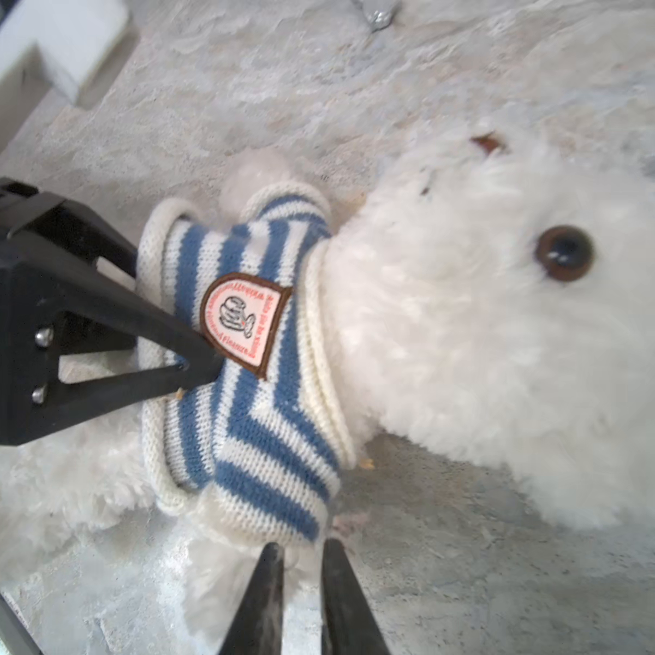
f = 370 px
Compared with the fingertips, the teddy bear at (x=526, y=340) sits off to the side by 6.9 centimeters to the right.
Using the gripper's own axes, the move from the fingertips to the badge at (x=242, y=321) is 1.8 centimeters to the left, 3.5 centimeters up and 6.7 centimeters forward.
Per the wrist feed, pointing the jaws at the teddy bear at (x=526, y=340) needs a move up.
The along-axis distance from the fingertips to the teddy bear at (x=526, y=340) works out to 3.5 centimeters.
